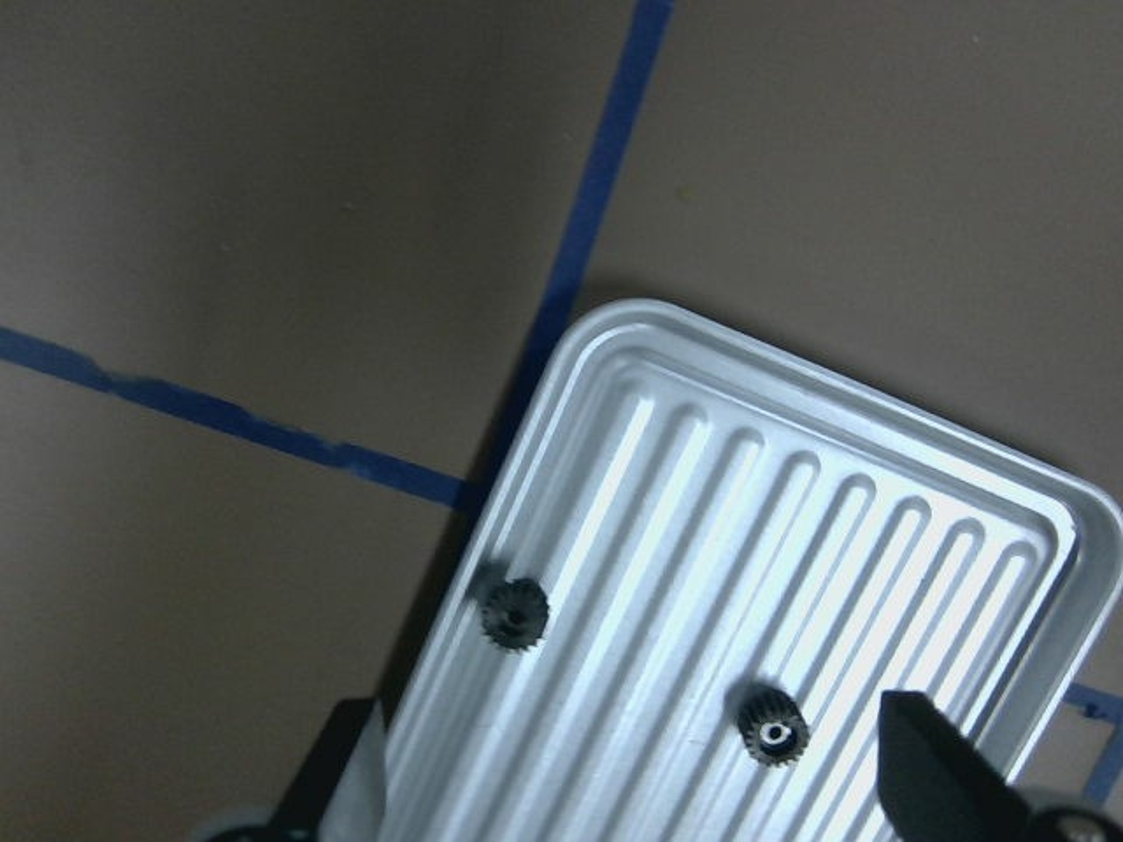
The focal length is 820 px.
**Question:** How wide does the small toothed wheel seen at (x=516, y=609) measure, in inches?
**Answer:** 0.8 inches.

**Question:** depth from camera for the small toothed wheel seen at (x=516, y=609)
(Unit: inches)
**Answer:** 10.3 inches.

